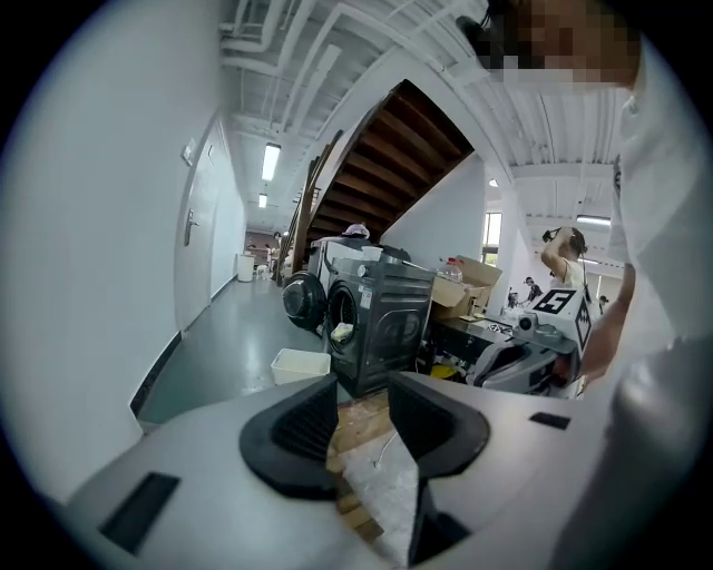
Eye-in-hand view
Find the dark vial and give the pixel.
I can't spot any dark vial.
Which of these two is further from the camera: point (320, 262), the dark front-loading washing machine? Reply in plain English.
Point (320, 262) is further away.
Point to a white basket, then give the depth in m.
(298, 364), 1.16 m
